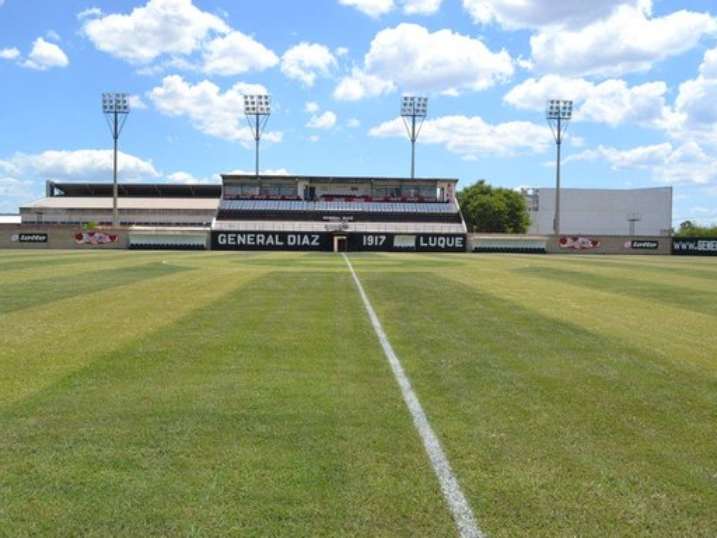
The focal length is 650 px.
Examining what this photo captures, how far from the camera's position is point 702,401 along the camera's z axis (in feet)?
22.5

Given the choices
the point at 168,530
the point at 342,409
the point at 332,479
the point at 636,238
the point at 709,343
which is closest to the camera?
the point at 168,530

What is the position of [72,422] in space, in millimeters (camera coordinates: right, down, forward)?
(-2579, 1382, 5917)

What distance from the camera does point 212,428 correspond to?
576 centimetres

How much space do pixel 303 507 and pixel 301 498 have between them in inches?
5.6

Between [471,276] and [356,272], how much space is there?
189 inches

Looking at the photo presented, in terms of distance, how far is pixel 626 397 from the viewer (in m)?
7.00

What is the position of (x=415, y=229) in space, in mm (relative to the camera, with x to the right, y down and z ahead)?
(6653, -4671, 76413)

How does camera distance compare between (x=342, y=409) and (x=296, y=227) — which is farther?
(x=296, y=227)

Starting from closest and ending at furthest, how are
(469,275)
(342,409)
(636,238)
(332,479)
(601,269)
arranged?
(332,479)
(342,409)
(469,275)
(601,269)
(636,238)

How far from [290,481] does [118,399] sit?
2.91 metres

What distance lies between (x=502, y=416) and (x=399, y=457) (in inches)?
60.5

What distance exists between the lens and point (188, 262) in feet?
113

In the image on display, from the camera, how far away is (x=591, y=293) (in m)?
19.2

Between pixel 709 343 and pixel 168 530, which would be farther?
pixel 709 343

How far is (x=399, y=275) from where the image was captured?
1028 inches

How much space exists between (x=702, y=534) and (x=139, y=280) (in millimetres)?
19926

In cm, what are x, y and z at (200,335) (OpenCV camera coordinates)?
(-258, 109, 1072)

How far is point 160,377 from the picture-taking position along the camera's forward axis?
773 cm

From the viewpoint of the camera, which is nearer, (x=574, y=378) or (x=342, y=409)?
(x=342, y=409)

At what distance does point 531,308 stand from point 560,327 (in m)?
2.85

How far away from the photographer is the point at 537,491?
176 inches

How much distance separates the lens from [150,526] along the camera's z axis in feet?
12.9
